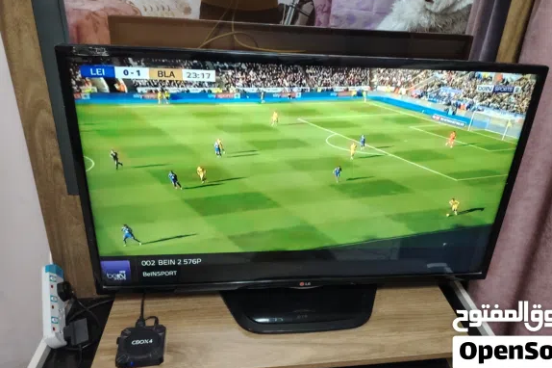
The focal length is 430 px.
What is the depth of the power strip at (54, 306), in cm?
110.6
